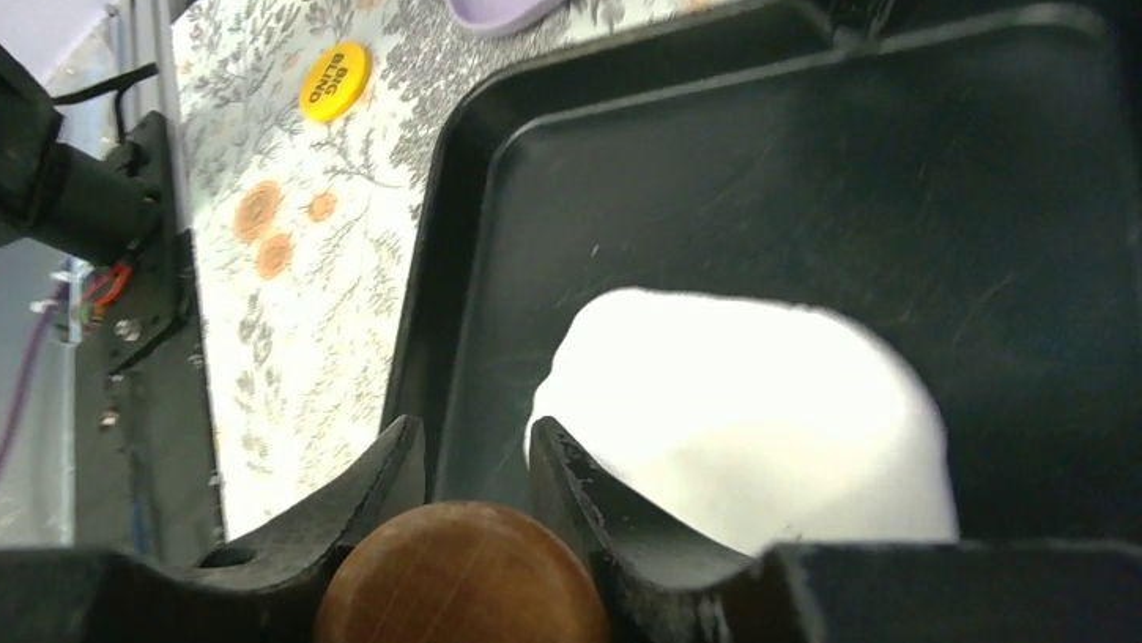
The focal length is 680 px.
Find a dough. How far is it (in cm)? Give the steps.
Location: (741, 402)
Endpoints: (535, 402), (943, 449)
Size in the image = √((943 - 535)² + (449 - 402)²) = 411 px
Physical size ≈ 12.7 cm
Distance = focal length · physical size / size in the image = 680 · 12.7 / 411 = 21.0 cm
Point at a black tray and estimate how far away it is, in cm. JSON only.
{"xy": [731, 153], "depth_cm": 24.7}
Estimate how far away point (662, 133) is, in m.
0.267
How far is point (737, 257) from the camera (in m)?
0.233
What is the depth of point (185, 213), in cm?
44.5
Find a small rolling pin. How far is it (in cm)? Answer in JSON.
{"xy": [462, 621], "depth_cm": 6.5}
